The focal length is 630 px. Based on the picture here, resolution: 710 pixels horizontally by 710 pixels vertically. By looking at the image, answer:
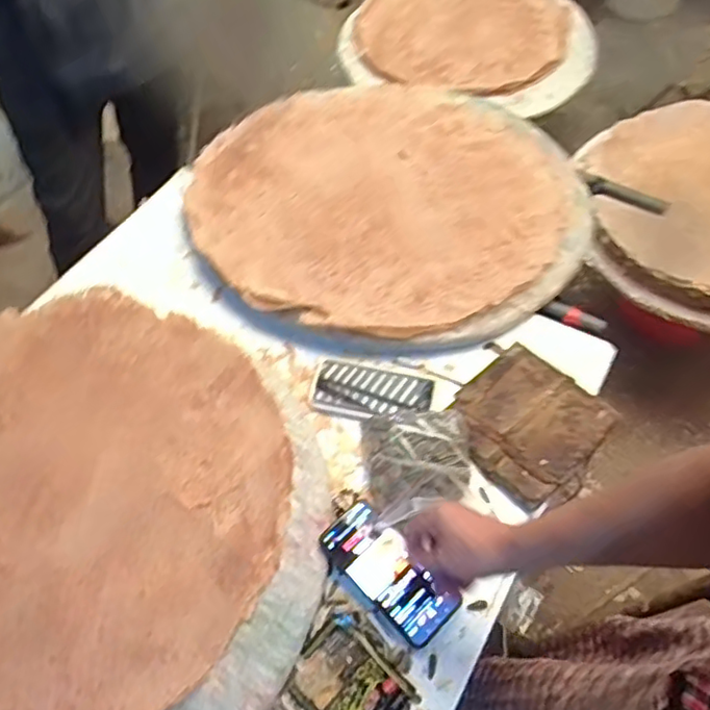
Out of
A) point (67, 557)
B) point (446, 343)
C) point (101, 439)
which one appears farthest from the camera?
point (446, 343)

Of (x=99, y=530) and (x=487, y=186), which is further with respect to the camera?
(x=487, y=186)

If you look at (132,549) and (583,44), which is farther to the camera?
(583,44)

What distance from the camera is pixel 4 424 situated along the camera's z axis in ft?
2.644

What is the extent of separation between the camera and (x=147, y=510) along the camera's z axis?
746 mm

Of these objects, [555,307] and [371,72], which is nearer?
[555,307]

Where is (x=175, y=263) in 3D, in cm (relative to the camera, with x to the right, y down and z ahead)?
(-29.8, -15.1, 105.0)

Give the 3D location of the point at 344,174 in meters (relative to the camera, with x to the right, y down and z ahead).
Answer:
(-0.018, -0.302, 1.057)

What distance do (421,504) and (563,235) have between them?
50.1 cm

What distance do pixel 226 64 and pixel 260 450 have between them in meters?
1.728

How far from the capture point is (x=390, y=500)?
75.2 centimetres

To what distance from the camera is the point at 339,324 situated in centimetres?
86.4

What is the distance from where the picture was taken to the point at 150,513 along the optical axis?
2.440 feet

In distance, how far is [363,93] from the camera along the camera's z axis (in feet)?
3.932

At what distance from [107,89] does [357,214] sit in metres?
0.606

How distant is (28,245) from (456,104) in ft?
4.838

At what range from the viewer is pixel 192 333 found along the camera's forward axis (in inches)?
35.37

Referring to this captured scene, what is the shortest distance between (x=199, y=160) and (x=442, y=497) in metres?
0.727

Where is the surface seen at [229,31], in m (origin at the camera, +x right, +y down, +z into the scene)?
(-0.401, -1.033, 2.023)

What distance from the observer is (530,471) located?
76.5 cm

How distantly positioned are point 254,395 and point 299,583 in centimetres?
24.8

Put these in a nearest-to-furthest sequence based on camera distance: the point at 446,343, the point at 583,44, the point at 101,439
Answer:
the point at 101,439 < the point at 446,343 < the point at 583,44

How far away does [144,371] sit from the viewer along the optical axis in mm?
854
